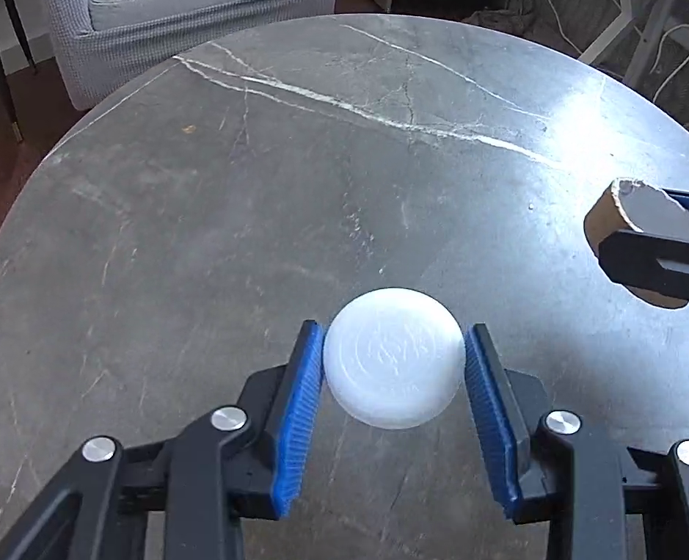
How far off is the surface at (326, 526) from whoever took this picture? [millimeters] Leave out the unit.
136
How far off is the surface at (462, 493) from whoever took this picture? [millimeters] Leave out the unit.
142
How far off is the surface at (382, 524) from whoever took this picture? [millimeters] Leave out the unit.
137
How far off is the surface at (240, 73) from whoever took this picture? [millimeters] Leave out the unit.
267
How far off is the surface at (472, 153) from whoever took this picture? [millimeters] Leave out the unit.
235
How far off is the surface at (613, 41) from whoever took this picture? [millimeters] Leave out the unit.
897
